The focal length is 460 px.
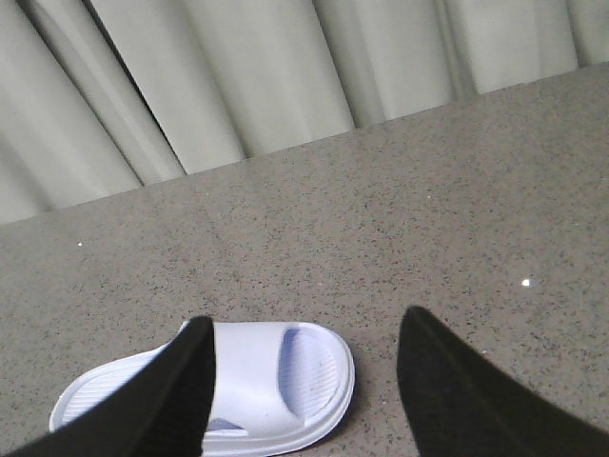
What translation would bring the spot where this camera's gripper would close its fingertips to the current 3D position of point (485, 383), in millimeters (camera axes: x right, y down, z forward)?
(29, -4, -38)

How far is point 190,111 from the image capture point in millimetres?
643

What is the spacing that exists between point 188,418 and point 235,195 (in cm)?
53.0

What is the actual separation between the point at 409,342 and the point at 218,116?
1.941 feet

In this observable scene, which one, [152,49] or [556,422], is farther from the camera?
[152,49]

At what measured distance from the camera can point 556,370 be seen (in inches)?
11.74

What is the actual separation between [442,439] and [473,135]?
50.8cm

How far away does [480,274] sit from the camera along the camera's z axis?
1.242ft

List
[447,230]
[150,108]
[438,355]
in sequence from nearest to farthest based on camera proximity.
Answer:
1. [438,355]
2. [447,230]
3. [150,108]

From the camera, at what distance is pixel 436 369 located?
0.087 m

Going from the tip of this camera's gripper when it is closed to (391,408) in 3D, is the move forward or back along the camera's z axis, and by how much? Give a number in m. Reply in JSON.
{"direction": "forward", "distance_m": 0.195}

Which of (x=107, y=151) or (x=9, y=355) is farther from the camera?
(x=107, y=151)

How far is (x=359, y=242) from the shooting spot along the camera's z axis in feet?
1.501

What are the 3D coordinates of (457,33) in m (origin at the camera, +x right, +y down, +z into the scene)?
(0.188, -0.233, 0.592)

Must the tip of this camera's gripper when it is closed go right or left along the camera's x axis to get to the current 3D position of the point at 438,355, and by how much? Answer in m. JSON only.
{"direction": "right", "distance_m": 0.024}

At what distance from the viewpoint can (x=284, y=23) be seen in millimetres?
569

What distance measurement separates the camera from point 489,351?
323 millimetres

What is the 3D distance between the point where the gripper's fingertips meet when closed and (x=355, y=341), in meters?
0.258

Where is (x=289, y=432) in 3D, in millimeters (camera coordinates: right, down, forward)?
(-12, 136, 299)

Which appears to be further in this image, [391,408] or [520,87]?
[520,87]

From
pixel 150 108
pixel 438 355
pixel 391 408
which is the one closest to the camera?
pixel 438 355

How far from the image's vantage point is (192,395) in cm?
9.1

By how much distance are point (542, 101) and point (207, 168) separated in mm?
455

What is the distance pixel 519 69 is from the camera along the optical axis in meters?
0.598

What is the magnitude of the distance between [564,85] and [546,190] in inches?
8.54

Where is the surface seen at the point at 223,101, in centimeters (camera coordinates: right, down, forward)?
(-11.9, -16.5, 65.6)

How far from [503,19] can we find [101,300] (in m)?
0.571
